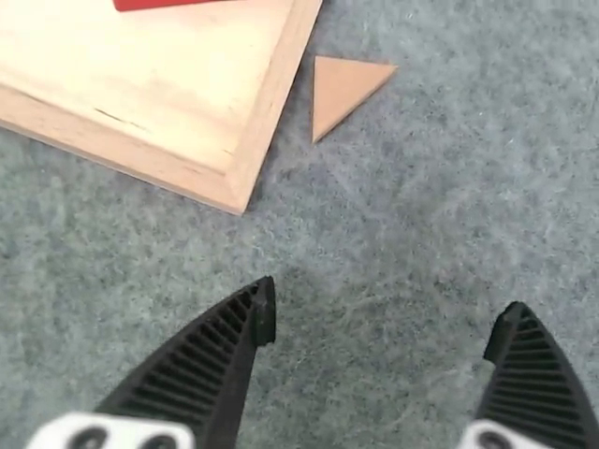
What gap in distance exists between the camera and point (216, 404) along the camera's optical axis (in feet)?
0.277

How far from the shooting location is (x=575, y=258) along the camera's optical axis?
0.198 meters

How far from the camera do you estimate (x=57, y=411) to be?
13.2 centimetres

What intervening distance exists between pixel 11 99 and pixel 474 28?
192mm

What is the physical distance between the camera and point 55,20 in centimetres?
14.5

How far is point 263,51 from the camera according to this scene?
0.165m

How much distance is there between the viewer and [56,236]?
13.9cm

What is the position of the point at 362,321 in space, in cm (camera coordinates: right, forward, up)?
(2.1, 16.4, -3.8)

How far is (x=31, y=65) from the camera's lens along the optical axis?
14.0 centimetres

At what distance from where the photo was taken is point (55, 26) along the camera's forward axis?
0.474 ft

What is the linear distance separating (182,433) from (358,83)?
0.142 meters

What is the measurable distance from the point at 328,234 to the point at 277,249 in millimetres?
22

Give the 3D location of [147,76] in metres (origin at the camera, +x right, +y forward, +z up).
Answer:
(-0.058, 0.151, 0.053)

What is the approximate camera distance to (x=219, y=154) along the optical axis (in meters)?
0.154

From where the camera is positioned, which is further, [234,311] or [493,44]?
[493,44]

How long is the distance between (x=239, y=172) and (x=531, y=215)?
13.5cm

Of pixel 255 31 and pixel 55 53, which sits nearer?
pixel 55 53

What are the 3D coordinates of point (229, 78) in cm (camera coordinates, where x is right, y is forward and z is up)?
(-3.0, 16.0, 5.5)

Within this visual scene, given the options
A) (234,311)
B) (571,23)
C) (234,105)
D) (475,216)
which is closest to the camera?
(234,311)

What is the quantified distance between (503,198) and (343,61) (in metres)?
0.094

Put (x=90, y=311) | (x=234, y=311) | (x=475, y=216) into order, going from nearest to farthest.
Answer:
1. (x=234, y=311)
2. (x=90, y=311)
3. (x=475, y=216)

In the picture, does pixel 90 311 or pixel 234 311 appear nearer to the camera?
pixel 234 311

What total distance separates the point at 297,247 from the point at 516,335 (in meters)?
0.082
